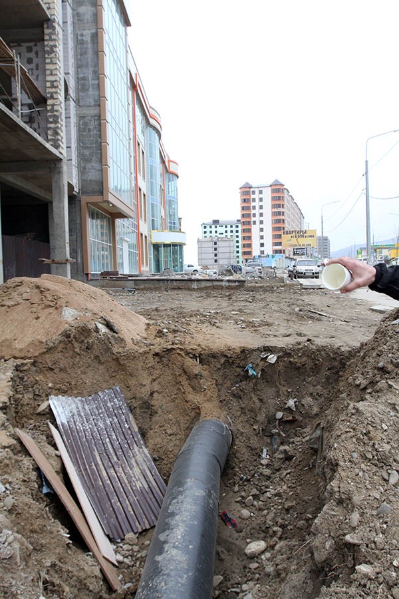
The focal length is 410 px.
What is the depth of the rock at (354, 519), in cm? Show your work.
Endpoints: (356, 510), (352, 528)
Actual span ≈ 9.5 cm
Span in the image = √((356 − 352)² + (528 − 510)²) = 18 px
Depth = focal length × actual span ÷ span in the image = 410 × 9.5 ÷ 18 = 216.4 cm
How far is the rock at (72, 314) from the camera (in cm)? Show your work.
Endpoints: (61, 314), (83, 314)
Actual span ≈ 30.2 cm
Span in the image = 83 − 61 = 22 px
Depth = focal length × actual span ÷ span in the image = 410 × 30.2 ÷ 22 = 562.8 cm
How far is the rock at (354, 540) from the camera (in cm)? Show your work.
Endpoints: (344, 537), (361, 542)
Actual span ≈ 9.3 cm
Span in the image = √((361 − 344)² + (542 − 537)²) = 18 px
Depth = focal length × actual span ÷ span in the image = 410 × 9.3 ÷ 18 = 211.8 cm
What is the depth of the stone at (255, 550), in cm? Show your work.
Endpoints: (245, 554), (266, 543)
Actual span ≈ 20.7 cm
Span in the image = √((266 − 245)² + (554 − 543)²) = 24 px
Depth = focal length × actual span ÷ span in the image = 410 × 20.7 ÷ 24 = 353.6 cm
